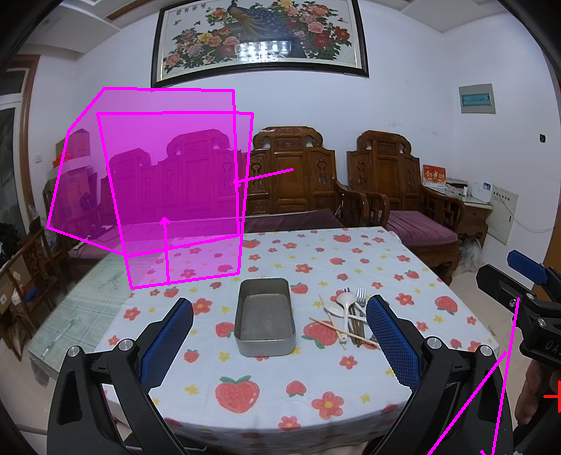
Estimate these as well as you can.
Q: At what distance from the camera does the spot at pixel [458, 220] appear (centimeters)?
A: 111 centimetres
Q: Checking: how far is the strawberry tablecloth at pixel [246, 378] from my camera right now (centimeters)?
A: 34 centimetres
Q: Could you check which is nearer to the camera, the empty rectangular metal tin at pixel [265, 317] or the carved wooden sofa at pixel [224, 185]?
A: the empty rectangular metal tin
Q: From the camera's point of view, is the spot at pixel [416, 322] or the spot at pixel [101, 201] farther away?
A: the spot at pixel [101, 201]
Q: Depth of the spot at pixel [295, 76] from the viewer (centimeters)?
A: 132 centimetres
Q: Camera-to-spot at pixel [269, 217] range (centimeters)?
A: 149 centimetres
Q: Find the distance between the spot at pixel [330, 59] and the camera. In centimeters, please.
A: 124 centimetres
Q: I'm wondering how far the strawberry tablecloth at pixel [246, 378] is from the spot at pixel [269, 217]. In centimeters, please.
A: 122 centimetres
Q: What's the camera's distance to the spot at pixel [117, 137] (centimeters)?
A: 139 centimetres
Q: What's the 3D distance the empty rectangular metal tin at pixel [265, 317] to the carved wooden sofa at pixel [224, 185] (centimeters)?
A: 125 centimetres
